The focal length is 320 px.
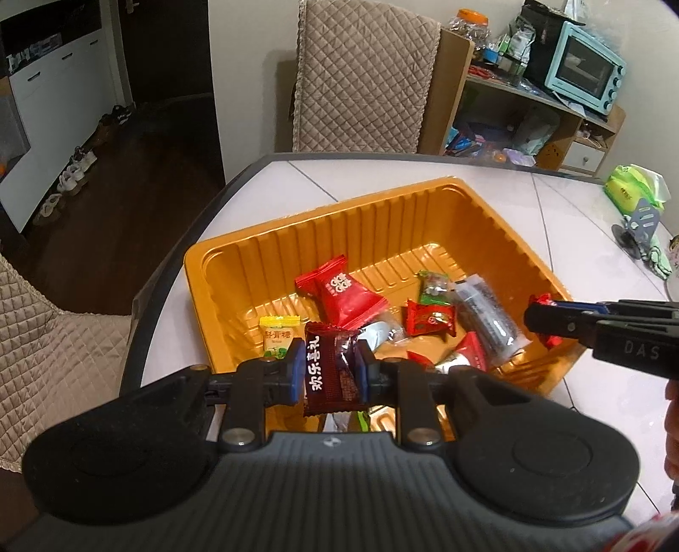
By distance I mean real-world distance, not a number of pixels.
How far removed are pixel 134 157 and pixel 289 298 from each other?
2049mm

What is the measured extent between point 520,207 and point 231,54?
1082 millimetres

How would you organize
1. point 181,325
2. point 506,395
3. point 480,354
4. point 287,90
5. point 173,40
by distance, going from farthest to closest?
point 173,40 → point 287,90 → point 181,325 → point 480,354 → point 506,395

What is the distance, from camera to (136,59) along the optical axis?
1.89m

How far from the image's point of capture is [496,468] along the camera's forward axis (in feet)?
0.15

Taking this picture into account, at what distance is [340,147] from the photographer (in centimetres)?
102.0

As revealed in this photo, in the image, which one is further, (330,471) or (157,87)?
(157,87)

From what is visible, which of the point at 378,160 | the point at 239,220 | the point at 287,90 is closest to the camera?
the point at 239,220

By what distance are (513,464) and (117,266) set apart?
1.48 metres

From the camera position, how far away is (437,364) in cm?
22.0

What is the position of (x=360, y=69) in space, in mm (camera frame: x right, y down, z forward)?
(89, -609, 825)

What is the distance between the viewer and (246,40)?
88.6cm

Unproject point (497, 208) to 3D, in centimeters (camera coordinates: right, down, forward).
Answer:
(23.2, -8.5, 39.5)

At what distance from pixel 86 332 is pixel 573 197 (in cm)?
105.3

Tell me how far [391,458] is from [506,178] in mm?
521

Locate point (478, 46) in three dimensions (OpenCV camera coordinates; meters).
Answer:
(0.495, -0.747, 0.783)

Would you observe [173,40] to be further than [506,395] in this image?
Yes

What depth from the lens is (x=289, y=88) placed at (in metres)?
1.07

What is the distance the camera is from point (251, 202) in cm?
35.5

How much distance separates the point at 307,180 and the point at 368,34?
2.299 feet

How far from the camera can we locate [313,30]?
0.72 metres

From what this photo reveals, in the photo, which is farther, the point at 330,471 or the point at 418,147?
the point at 418,147

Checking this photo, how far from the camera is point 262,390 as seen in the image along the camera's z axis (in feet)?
0.27
